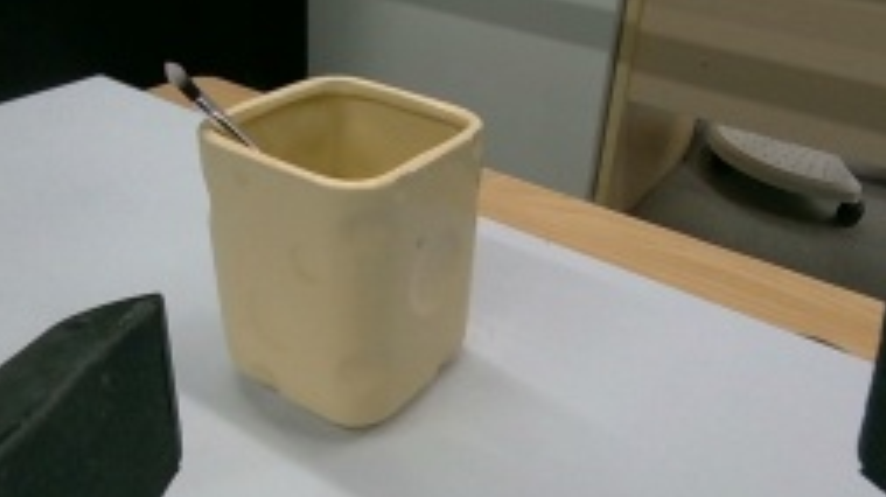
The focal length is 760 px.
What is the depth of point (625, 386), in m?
0.325
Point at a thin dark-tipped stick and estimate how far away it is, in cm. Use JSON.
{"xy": [208, 106], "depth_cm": 26.0}
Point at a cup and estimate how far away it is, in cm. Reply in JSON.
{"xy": [344, 253], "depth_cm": 24.2}
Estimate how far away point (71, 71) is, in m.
1.302
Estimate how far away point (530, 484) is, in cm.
27.7
